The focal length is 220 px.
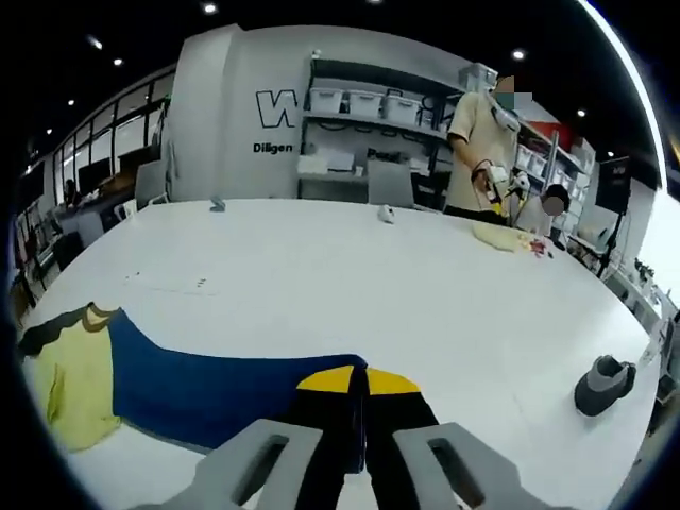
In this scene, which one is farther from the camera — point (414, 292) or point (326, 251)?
point (326, 251)

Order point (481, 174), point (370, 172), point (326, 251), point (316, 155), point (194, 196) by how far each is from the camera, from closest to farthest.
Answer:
point (326, 251) → point (481, 174) → point (370, 172) → point (316, 155) → point (194, 196)

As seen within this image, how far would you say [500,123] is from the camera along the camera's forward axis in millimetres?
781

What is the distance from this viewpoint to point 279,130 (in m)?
2.051

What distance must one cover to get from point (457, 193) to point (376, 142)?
162.5 cm

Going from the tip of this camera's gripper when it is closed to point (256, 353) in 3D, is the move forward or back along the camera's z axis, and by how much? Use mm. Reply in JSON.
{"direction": "forward", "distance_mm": 130}

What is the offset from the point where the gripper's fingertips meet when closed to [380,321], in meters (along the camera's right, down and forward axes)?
(0.033, 0.031, 0.212)

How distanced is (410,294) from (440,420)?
24.4 cm

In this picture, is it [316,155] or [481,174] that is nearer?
[481,174]

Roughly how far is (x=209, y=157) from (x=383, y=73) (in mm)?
1949

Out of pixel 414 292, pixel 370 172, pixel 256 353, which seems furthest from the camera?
pixel 370 172

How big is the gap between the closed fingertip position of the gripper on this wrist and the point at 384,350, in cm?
17.8

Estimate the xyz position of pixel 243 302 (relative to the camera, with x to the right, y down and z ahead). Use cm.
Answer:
(-17.8, 6.0, 33.6)

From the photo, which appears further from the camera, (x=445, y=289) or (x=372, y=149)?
(x=372, y=149)

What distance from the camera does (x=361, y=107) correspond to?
158.7cm

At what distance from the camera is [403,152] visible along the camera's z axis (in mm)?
2319

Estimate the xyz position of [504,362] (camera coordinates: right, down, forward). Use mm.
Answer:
(239, 153, 271)

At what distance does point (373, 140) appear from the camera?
7.322 ft

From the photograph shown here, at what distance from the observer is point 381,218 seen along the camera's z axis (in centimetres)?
75.9

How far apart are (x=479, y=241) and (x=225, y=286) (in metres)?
0.787

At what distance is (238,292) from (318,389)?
327mm

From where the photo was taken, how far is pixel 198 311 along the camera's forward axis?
0.970ft

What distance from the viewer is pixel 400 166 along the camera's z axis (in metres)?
1.738

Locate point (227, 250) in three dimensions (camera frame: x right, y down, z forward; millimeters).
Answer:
(-293, -37, 470)

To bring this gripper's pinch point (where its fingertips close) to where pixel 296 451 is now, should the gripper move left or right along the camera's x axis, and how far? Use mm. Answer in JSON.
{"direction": "left", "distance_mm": 26}

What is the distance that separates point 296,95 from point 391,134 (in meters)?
1.159

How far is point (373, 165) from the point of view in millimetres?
1615
